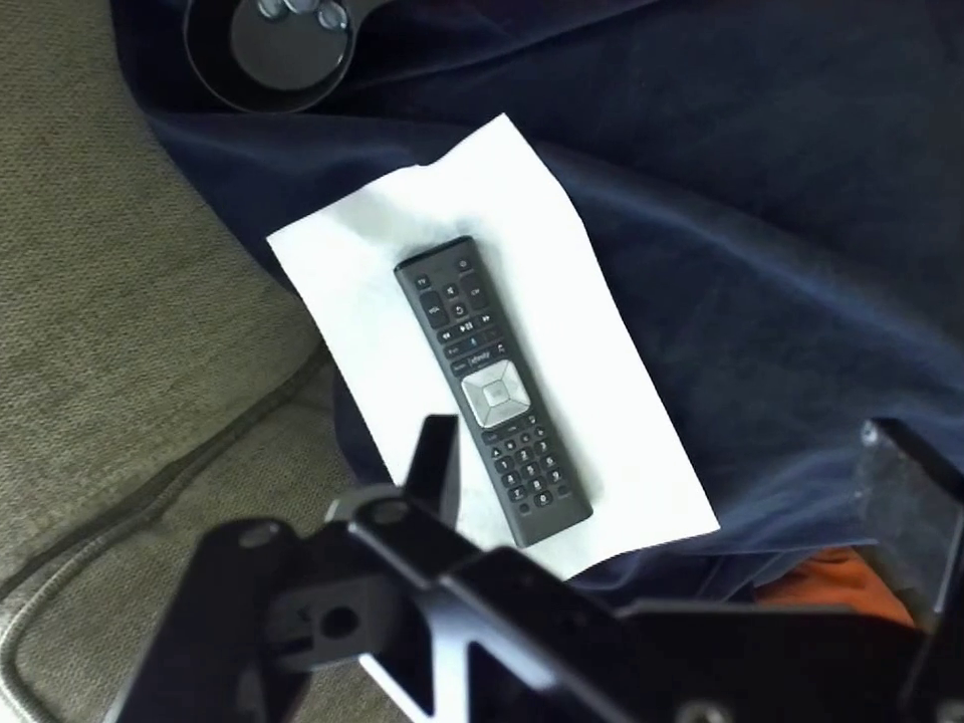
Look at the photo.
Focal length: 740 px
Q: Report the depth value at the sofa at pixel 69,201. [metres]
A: 0.383 metres
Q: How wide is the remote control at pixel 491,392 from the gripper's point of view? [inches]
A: 1.8 inches
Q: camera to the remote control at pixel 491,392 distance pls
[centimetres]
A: 44.2 centimetres
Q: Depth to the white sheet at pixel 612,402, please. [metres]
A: 0.448 metres
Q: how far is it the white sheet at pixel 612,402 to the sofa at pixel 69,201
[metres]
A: 0.316 metres
